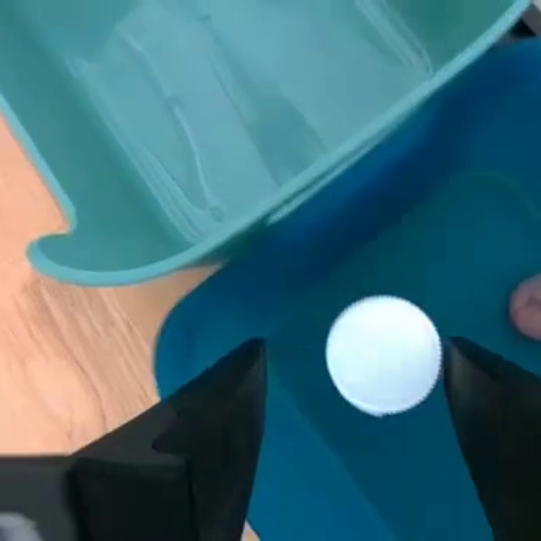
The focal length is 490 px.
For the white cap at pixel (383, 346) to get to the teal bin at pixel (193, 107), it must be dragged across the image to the left.
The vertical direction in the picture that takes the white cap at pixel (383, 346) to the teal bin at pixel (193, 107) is up.
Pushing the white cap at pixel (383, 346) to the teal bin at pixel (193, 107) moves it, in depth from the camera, farther
